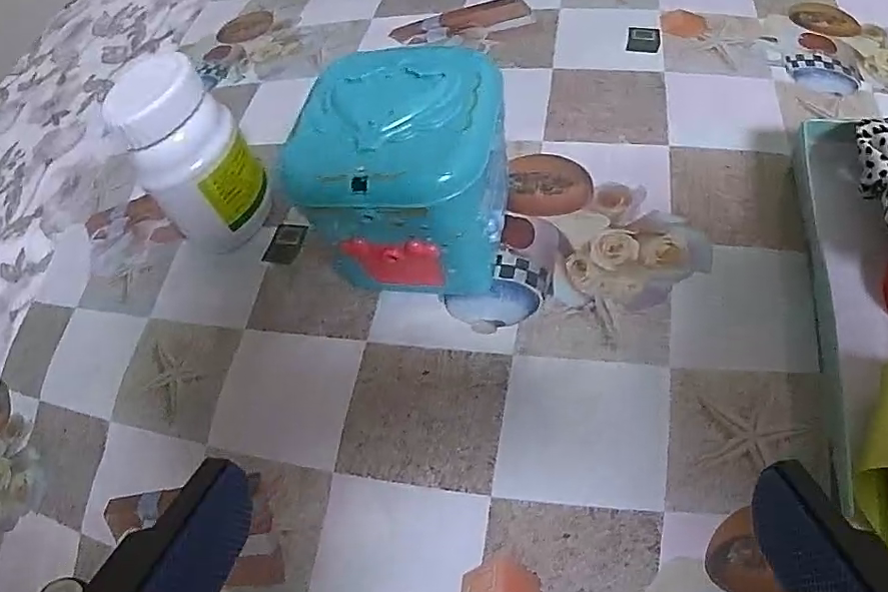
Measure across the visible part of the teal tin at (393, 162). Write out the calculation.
Actual span ~ 10.3 cm
Opposite edges: (393, 50), (393, 288)
Span in the image = 288 - 50 = 238 px
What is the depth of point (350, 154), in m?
0.212
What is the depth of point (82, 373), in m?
0.285
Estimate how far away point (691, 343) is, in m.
0.251
